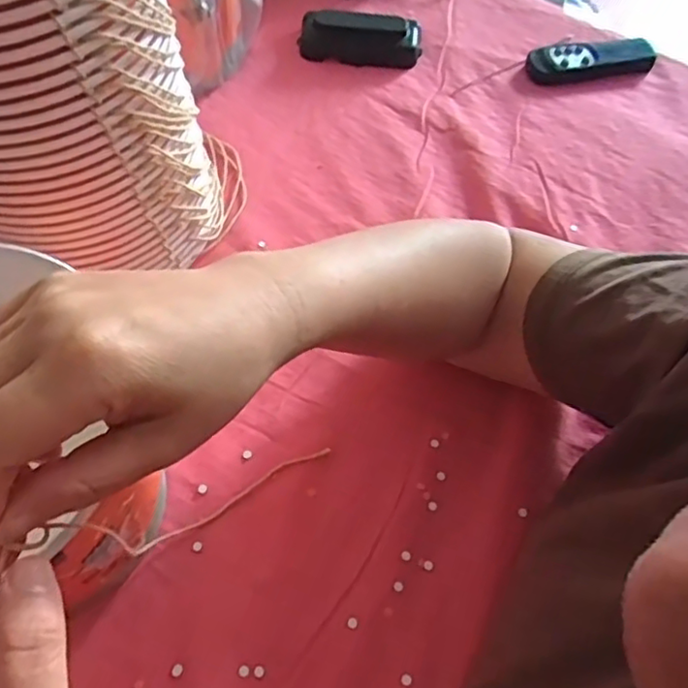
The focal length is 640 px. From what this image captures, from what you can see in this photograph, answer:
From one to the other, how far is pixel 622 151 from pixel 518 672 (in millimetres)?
417

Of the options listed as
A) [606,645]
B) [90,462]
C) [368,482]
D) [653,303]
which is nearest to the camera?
[90,462]

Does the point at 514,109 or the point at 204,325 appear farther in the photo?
the point at 514,109

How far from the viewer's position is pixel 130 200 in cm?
37.0

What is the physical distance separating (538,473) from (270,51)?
44.5 cm

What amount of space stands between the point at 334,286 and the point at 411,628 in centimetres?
19.7

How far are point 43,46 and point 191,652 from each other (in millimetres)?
302

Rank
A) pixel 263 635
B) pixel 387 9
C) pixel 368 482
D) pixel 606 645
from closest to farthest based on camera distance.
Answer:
pixel 606 645 < pixel 263 635 < pixel 368 482 < pixel 387 9

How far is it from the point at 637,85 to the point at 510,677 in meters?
0.521

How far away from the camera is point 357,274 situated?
0.280 m

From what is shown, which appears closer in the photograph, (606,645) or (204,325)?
(204,325)

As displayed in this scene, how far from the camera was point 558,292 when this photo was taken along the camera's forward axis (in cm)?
33.0

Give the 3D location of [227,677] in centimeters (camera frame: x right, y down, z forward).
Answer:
(-6.0, 17.2, 33.0)

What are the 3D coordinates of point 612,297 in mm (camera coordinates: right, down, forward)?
(132, -23, 313)

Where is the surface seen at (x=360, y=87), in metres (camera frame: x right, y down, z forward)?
(0.015, -0.225, 0.560)

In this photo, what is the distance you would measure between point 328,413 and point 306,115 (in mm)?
281

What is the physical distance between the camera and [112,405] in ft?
0.616

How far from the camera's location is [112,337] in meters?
0.186

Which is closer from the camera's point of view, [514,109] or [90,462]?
[90,462]

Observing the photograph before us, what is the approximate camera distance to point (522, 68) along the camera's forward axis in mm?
587

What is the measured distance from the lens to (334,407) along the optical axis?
40.5 cm

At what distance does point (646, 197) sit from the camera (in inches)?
19.78

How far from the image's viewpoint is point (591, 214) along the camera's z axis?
487 millimetres
